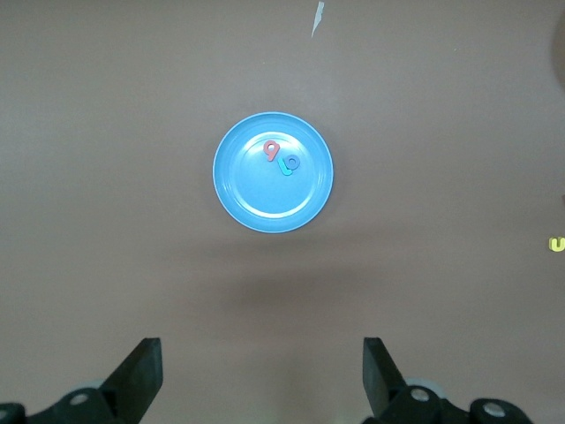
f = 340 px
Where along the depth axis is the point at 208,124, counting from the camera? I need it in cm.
Looks like 57.1 cm.
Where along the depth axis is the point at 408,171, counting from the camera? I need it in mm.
The camera is 581 mm from the point at 408,171.
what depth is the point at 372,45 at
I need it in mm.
Around 548 mm.
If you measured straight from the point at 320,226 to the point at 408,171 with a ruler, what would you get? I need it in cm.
Around 17.7 cm.
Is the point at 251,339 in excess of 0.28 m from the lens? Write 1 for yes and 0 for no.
1
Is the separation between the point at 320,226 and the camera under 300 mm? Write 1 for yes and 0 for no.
0
